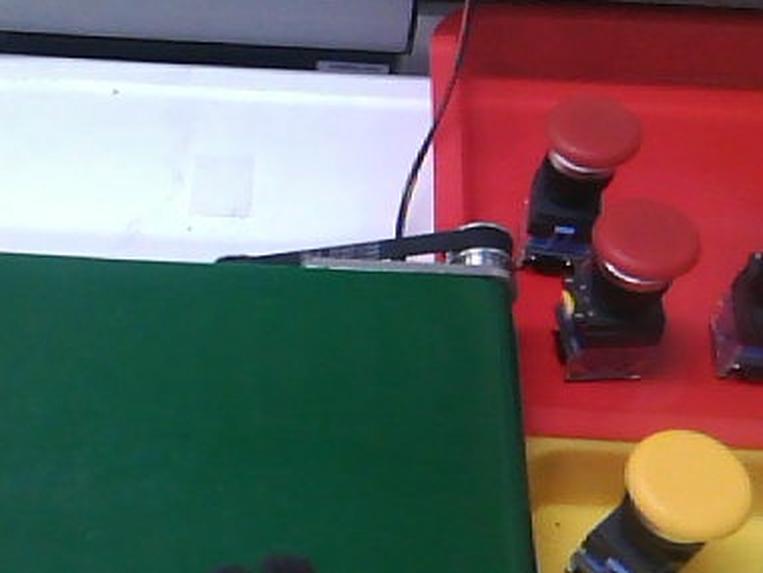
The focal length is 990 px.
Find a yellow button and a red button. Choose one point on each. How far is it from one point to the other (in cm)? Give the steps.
Yellow button: pixel (685, 483), depth ≈ 30.8 cm
Red button: pixel (597, 133), depth ≈ 39.4 cm
Gap in the image plane ≈ 12.9 cm
Depth gap = 39.4 − 30.8 = 8.6 cm
Total distance = √(gap in the image plane² + depth gap²) = √(12.9² + 8.6²) = 15.5 cm
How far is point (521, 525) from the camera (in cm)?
31.2
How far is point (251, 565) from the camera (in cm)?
30.5
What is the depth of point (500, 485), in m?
0.32
